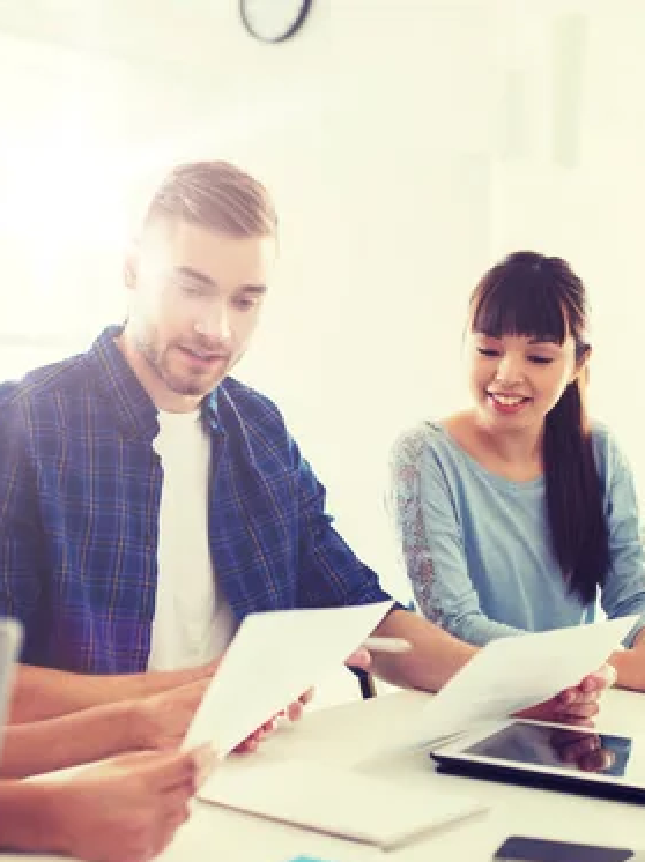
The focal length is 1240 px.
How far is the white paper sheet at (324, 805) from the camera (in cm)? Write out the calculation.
Edge pixels: (214, 773), (452, 825)
Real span ~ 22.8 cm
Span in the image = sqrt((452 - 214)**2 + (825 - 773)**2) = 244 px
Distance = focal length * real span / span in the image = 1240 * 22.8 / 244 = 115.9 cm
